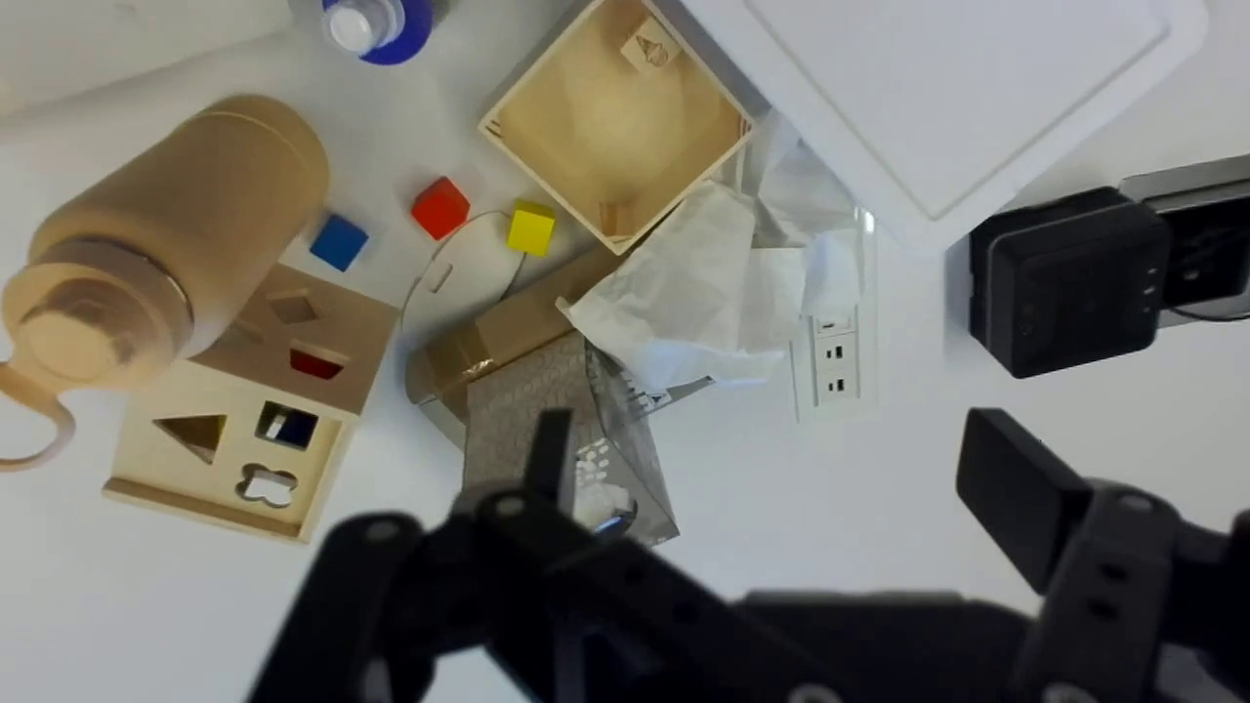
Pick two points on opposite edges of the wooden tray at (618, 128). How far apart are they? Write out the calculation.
Actual size ≈ 13.4 cm
Edge pixels: (549, 47), (685, 196)
Size in the image = √((685 - 549)² + (196 - 47)²) = 202 px
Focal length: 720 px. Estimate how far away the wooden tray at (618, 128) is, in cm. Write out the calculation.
Depth = focal length · actual size / size in the image = 720 · 13.4 / 202 = 47.8 cm
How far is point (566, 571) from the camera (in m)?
0.092
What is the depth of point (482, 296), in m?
0.583
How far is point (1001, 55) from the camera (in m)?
0.400
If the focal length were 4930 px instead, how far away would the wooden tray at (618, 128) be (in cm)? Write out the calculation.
Depth = focal length · actual size / size in the image = 4930 · 13.4 / 202 = 327.0 cm
